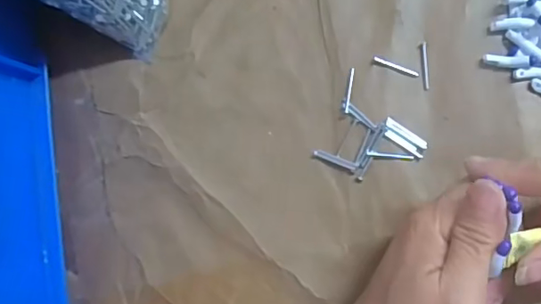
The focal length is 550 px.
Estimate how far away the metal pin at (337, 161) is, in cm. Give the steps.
Edge pixels: (312, 152), (356, 170)
Physical size ≈ 2.6 cm
Size in pixels = √((356 − 312)² + (170 − 152)²) = 48 px
Distance = focal length × physical size ÷ size in pixels = 550 × 2.6 ÷ 48 = 29.8 cm
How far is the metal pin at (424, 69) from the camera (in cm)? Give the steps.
Edge pixels: (422, 42), (426, 90)
Physical size ≈ 2.6 cm
Size in pixels = √((426 − 422)² + (90 − 42)²) = 48 px
Distance = focal length × physical size ÷ size in pixels = 550 × 2.6 ÷ 48 = 29.8 cm
